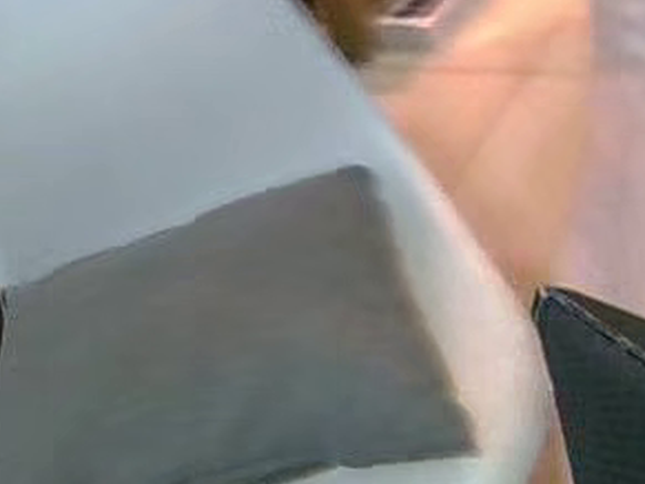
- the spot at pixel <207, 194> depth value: 33 inches
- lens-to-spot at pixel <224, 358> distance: 27 inches
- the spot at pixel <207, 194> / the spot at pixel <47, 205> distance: 6 inches
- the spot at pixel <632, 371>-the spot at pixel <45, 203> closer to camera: the spot at pixel <632, 371>
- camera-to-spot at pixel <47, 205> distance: 33 inches
